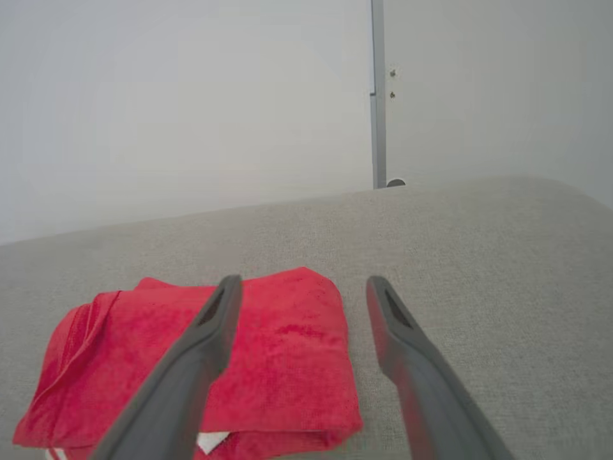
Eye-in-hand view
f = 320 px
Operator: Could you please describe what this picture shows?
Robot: Two dark gripper fingers reach toward a folded red fabric item lying on a grey surface, with a pale, plain panel or wall behind it.
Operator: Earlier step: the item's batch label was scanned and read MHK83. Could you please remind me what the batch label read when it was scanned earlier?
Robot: MHK83
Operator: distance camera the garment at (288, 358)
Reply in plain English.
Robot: The garment at (288, 358) appears at a camera distance of 186 mm.
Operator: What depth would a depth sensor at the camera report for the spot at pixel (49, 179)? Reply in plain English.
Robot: Judging by eye, the spot at pixel (49, 179) is 693 mm from the camera.
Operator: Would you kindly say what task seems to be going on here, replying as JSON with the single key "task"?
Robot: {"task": "handling or folding a piece of fabric"}
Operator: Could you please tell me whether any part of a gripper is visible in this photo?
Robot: Yes, it is.
